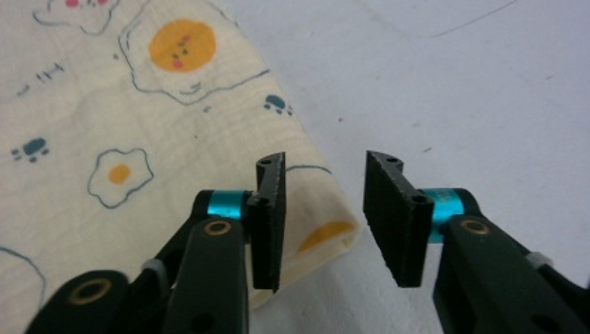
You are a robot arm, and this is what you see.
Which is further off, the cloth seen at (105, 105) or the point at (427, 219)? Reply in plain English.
Looks like the cloth seen at (105, 105).
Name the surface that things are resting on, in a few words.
A plain, pale greyish-white surface
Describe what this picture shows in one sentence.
A black two-fingered gripper with shiny blue parts is held open over the corner of a cream cloth printed with fried eggs and paw prints, lying on a pale surface.
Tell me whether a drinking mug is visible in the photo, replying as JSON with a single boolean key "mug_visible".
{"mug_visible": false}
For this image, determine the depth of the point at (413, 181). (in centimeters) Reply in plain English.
I'd say 13.8 cm.
